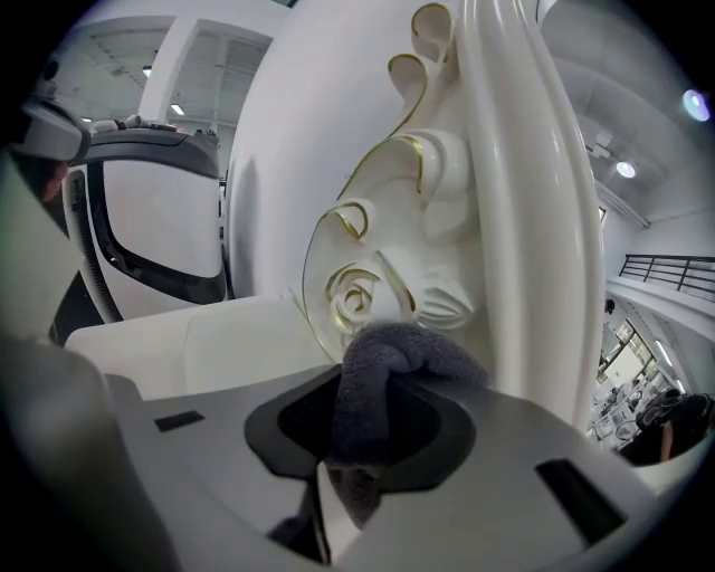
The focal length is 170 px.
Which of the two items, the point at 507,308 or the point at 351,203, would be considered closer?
the point at 507,308

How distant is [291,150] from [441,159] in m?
0.31

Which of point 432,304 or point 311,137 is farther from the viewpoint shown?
point 311,137

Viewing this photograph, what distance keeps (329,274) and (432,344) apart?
3.68 inches

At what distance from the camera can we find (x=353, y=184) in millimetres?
109

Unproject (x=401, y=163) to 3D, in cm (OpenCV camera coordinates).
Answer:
(2.2, -6.5, 7.8)

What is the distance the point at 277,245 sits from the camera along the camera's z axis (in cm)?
31.5

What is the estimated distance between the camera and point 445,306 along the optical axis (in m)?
0.08

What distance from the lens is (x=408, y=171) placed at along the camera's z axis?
0.252 ft

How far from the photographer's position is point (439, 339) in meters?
0.09

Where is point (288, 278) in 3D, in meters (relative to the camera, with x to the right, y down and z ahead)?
(-0.128, -0.009, 0.288)

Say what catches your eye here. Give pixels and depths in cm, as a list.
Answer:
- grey cloth [384,375]: 8.4 cm

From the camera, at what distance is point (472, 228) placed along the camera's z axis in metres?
0.06

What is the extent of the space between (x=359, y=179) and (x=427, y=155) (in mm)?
53

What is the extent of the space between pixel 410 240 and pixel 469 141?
2.21 inches

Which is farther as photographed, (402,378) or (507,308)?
(402,378)

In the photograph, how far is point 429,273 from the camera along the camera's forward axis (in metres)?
0.08

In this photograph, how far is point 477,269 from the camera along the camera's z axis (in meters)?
0.07
